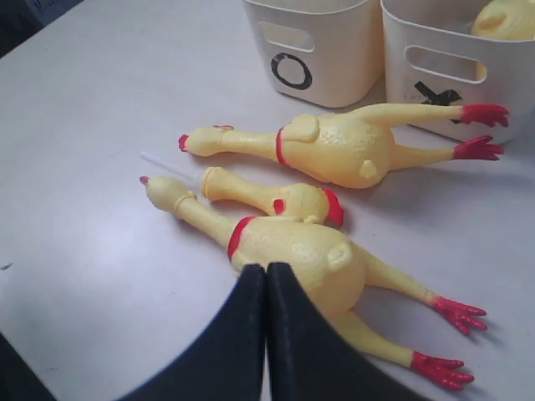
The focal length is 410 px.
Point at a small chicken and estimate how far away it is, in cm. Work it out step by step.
Pixel: (349, 149)
Endpoints: (341, 114), (351, 187)
Size in pixels = √((351 − 341)² + (187 − 114)²) = 74 px
True size ≈ 7.7 cm
Depth = focal length × true size / size in pixels = 410 × 7.7 / 74 = 42.7 cm
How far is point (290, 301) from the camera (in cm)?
9.2
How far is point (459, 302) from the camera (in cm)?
36.5
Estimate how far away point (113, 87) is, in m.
0.698
